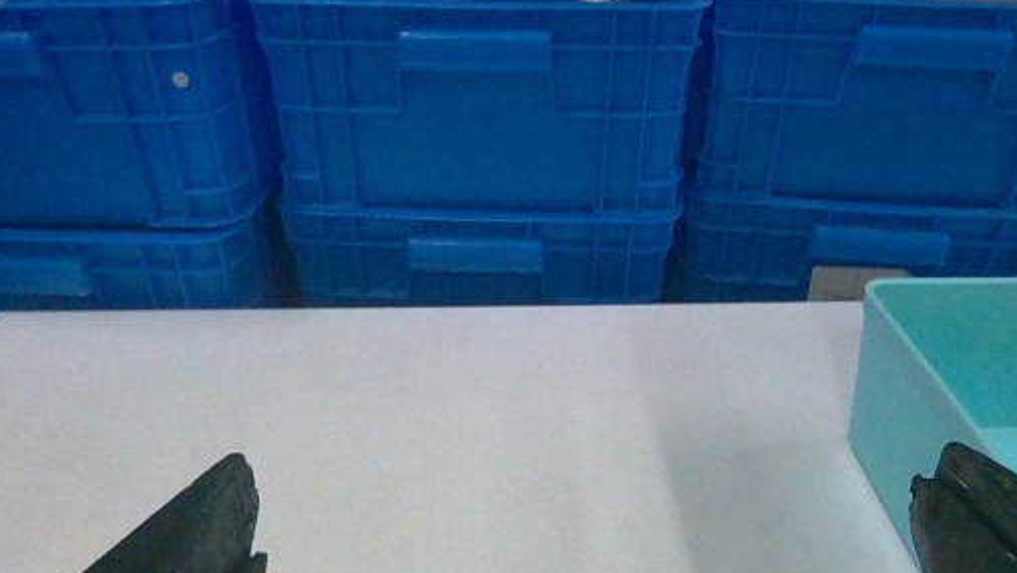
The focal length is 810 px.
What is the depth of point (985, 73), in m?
0.583
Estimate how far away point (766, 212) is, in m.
0.645
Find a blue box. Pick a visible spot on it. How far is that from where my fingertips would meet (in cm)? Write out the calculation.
Where the fingertips would meet: pixel (595, 465), depth ≈ 10.0 cm
Blue box: pixel (531, 99), depth ≈ 56.8 cm
Forward = object depth − fingertip depth = 56.8 − 10.0 = 46.8 cm
Right of the fingertips ≈ -0.4 cm
Down from the fingertips ≈ -15.1 cm
Distance = √(forward² + right² + down²) = √(46.8² + (-0.4)² + (-15.1)²) = 49.2 cm
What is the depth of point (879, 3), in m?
0.562
